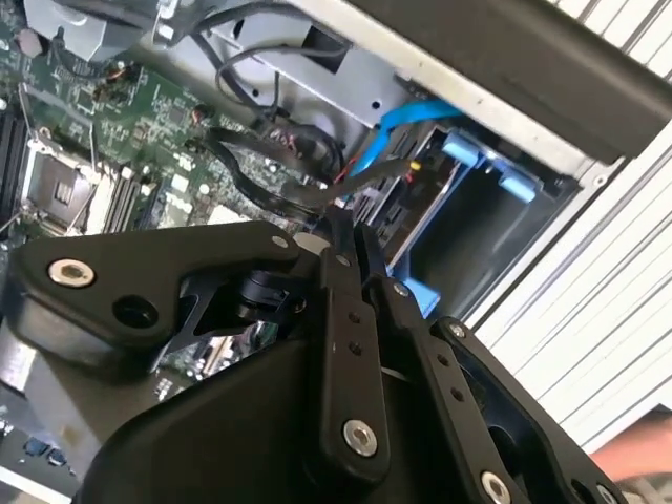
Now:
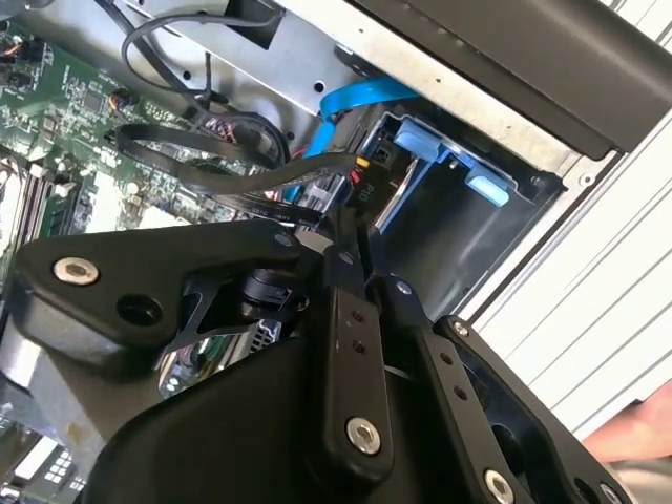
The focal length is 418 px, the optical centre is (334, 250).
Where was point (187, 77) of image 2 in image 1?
[255, 94]
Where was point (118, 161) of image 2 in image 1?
[193, 165]
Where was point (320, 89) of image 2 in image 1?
[377, 107]
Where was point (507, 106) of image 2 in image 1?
[534, 121]
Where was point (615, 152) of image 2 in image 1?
[624, 158]
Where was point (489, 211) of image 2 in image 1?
[520, 208]
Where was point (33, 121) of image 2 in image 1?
[125, 131]
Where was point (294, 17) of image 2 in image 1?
[360, 49]
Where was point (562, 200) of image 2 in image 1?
[578, 197]
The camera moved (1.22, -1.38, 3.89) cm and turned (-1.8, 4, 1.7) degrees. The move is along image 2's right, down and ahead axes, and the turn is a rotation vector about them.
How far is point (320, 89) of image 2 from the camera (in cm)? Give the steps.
Match in image 1: (377, 107)
Lens distortion: small
With the camera's turn undone = (377, 107) rotated by (1.8, -4, -1.7) degrees = (344, 92)
Parallax in x = 344 - 320 = 24 px
Pixels from centre = 344 - 334 = 10 px
Depth = (focal length × move right - pixels from centre × move ahead) / parallax = (418 × 1.22 - 10 × 3.89) / 24 = (509.96 - 38.9) / 24 = 471.06 / 24 = 19.6 cm
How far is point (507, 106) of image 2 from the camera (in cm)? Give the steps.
Match in image 1: (534, 121)
Lens distortion: small
With the camera's turn undone = (534, 121) rotated by (1.8, -4, -1.7) degrees = (497, 105)
Parallax in x = 497 - 507 = -10 px
Pixels from centre = 497 - 334 = 163 px
Depth = (focal length × move right - pixels from centre × move ahead) / parallax = (418 × 1.22 - 163 × 3.89) / (-10) = (509.96 - 634.07) / (-10) = -124.11 / (-10) = 12.4 cm
